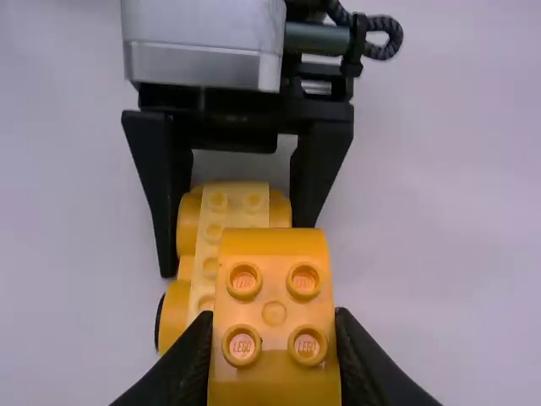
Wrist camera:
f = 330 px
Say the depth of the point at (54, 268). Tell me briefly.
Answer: 170 millimetres.
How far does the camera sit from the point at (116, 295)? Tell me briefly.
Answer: Roughly 166 millimetres from the viewpoint.
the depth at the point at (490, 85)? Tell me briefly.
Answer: 308 millimetres or so.
